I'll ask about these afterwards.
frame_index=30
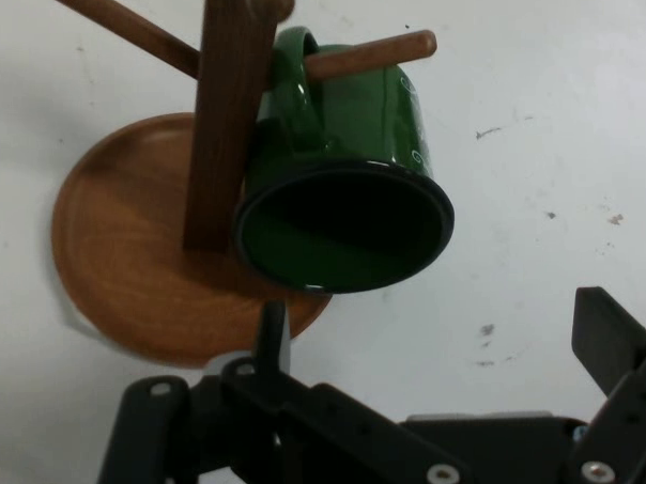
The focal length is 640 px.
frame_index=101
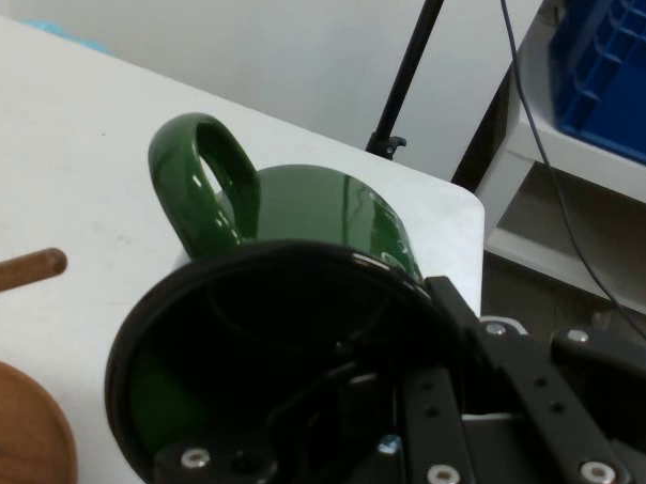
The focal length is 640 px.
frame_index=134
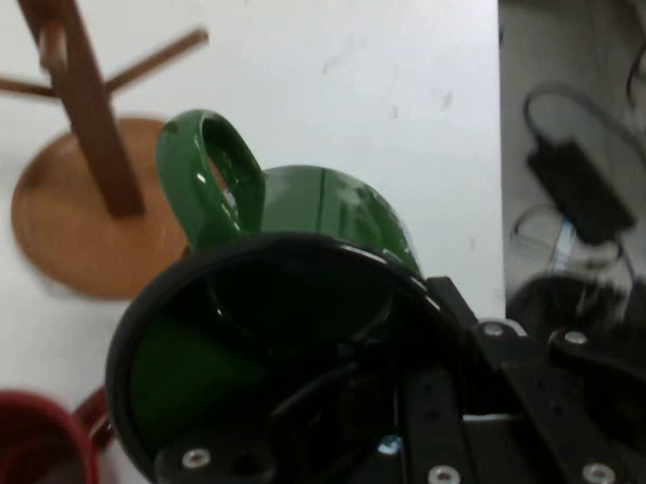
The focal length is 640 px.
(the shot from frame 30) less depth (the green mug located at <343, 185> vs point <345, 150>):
point <345, 150>
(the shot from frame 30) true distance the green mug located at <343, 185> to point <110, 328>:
129 mm
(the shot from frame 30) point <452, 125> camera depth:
443 mm
